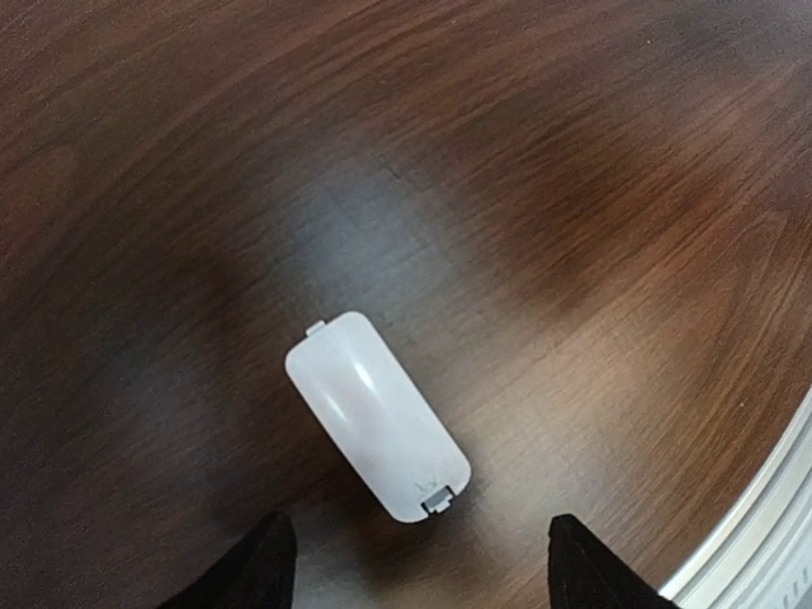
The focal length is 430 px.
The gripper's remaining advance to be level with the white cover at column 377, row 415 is 32 mm.
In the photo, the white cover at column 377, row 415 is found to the left of the gripper.
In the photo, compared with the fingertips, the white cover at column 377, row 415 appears higher.
